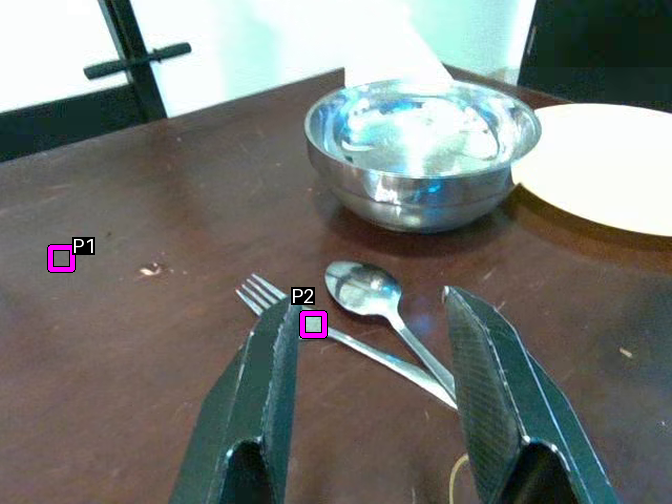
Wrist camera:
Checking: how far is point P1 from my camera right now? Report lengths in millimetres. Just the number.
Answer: 329
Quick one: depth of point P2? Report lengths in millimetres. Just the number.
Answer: 264
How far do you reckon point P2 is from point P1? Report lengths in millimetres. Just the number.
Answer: 212
